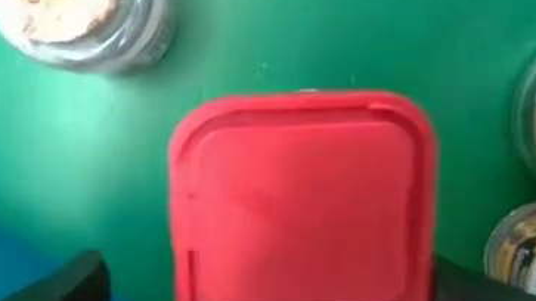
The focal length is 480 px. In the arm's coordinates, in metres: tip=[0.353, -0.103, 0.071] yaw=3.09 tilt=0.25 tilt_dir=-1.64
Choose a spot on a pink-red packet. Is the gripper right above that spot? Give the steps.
Pink-red packet: pixel (300, 260)
Spot straight below the gripper: (253, 273)
Offset right in the picture ~ 0.007 m
Offset up in the picture ~ 0.008 m
Picture right, in the arm's axes = (cos(yaw), sin(yaw)) = (cos(3.09), sin(3.09)) = (-0.999, 0.052)
Picture up, in the arm's axes = (-sin(yaw), cos(yaw)) = (-0.052, -0.999)
Move = offset right * picture right + offset up * picture up = 0.007 * (-0.999, 0.052) + 0.008 * (-0.052, -0.999) = (-0.007, -0.008) m
New position = tip + move = (0.353, -0.103) + (-0.007, -0.008) = (0.346, -0.111) m
Length of the move = sqrt((-0.007)**2 + (-0.008)**2) = 0.011 m
Lined up (within 0.02 m)? 0.011 < 0.02, so yes
